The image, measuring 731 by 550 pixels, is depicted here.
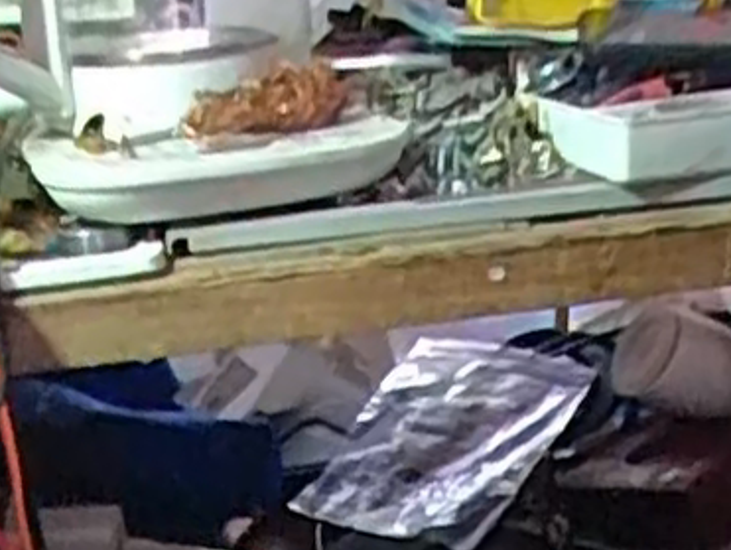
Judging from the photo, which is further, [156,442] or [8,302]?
[156,442]

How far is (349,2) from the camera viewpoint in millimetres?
727

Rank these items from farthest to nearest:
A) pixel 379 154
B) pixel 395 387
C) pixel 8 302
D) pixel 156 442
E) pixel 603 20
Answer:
pixel 395 387 > pixel 156 442 > pixel 603 20 > pixel 379 154 > pixel 8 302

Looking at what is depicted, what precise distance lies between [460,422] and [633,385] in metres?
0.122

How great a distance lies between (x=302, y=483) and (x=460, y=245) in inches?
16.08

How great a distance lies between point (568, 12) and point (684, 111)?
0.538 ft

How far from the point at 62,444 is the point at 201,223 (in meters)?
0.351

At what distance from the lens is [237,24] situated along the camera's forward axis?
2.208ft

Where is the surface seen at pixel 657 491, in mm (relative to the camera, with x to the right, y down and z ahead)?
(191, 142, 818)

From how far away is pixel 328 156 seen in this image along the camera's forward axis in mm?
524

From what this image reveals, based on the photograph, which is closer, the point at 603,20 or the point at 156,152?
the point at 156,152

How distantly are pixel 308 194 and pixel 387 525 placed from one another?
35.0 centimetres

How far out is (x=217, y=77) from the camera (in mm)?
560

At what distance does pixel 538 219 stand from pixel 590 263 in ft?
0.101

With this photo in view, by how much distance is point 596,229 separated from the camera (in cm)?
52.7

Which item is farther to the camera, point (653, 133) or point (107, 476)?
point (107, 476)

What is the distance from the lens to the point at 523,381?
0.906 m

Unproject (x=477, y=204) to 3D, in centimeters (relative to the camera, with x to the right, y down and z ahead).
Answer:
(4.7, -3.0, 53.3)

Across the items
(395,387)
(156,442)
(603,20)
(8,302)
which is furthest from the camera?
(395,387)

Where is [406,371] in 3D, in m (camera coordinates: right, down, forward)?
(0.031, 0.072, 0.923)

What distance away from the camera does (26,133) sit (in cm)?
59.5

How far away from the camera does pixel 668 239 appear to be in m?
0.527

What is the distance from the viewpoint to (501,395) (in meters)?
0.901
